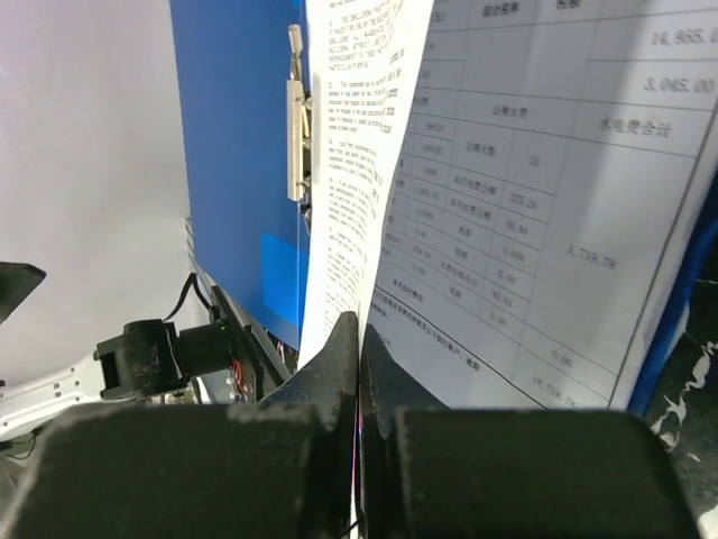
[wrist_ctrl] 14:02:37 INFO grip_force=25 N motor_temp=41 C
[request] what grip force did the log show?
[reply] 25 N
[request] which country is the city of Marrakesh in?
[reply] Marrakesh is in Morocco.
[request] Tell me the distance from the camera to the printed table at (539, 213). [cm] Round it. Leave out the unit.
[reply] 15
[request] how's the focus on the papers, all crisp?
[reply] No, the print is somewhat soft, though some of the larger figures are still readable.
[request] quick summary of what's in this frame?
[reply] A black gripper is holding a narrow sheet of printed English text over a blue folder with a Chinese billing sheet in it, with part of a robot arm visible at the left.
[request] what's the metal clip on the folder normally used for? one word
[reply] Holding
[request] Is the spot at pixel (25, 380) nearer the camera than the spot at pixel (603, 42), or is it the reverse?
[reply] spot at pixel (603, 42)
